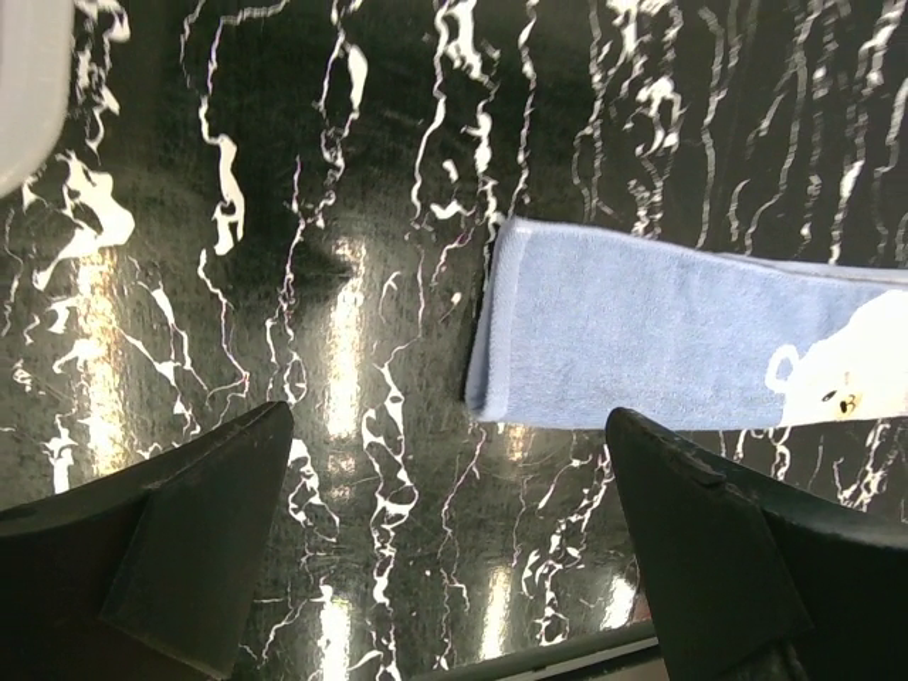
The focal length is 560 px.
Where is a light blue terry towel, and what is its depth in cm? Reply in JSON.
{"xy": [600, 319], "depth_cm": 33.4}
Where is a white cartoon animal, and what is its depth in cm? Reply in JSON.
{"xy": [849, 376], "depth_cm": 46.0}
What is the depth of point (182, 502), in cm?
8.8
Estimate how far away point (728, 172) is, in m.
0.360
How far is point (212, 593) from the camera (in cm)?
10.0
